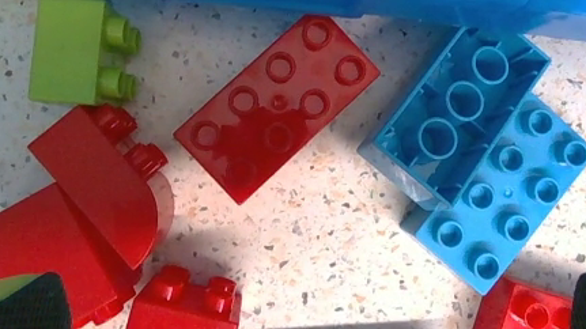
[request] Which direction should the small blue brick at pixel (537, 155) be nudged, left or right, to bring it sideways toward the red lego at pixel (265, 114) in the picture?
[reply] left
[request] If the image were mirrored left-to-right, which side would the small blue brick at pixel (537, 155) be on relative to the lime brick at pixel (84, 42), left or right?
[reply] left
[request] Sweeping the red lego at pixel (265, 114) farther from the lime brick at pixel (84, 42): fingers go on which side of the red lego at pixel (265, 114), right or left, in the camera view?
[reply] left
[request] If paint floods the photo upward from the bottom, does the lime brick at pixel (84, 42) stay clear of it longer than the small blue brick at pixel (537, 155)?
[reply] yes
